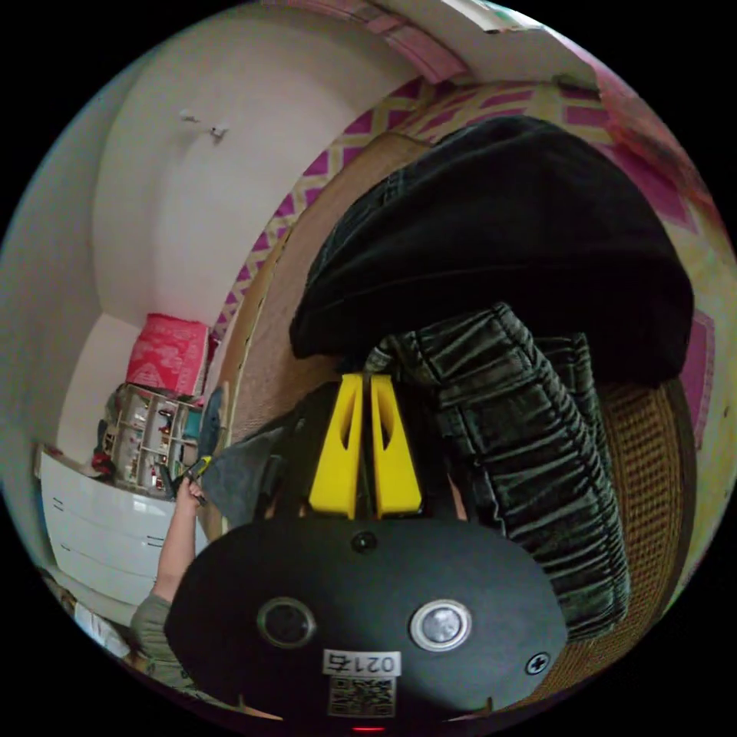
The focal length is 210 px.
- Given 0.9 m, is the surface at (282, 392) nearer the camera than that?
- yes
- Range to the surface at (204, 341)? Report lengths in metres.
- approximately 2.506 m
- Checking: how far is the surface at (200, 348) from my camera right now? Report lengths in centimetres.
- approximately 245.9 cm
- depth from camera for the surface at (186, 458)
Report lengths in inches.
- approximately 89.6 in
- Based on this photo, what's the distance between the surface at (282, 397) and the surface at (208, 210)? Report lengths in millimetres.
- approximately 2023 mm
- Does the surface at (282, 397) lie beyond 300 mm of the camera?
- yes
